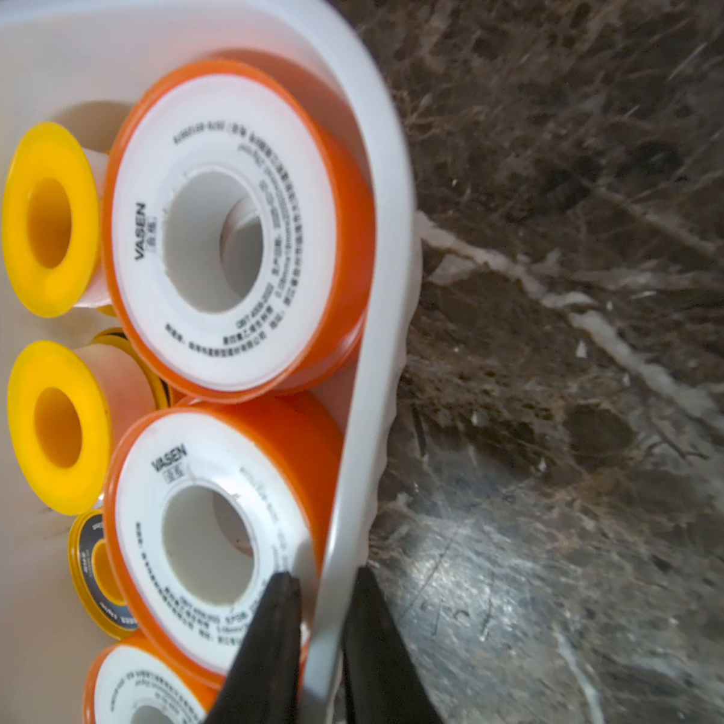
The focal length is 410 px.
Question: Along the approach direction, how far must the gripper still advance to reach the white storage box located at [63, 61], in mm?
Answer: Along the gripper's pointing direction, the white storage box located at [63, 61] lies ahead of the fingertips by 89 millimeters.

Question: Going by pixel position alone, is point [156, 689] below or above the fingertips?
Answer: Point [156, 689] appears below the fingertips in the image.

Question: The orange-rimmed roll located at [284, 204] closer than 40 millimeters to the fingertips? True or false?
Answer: false

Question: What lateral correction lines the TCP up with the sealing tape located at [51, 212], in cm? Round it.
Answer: The horizontal offset in the image from the tool tip to the sealing tape located at [51, 212] is 9 centimeters left.

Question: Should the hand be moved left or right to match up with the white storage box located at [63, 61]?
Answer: To center on the white storage box located at [63, 61], the arm must translate left.

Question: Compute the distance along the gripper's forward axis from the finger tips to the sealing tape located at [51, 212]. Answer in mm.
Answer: Projected onto the approach axis, the distance from the fingertips to the sealing tape located at [51, 212] comes to 82 millimeters.

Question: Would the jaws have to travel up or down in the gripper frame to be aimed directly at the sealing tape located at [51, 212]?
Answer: To aim directly at the sealing tape located at [51, 212], the end effector must shift, in its own frame, up.

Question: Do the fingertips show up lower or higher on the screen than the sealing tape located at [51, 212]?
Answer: The fingertips are lower in the image.

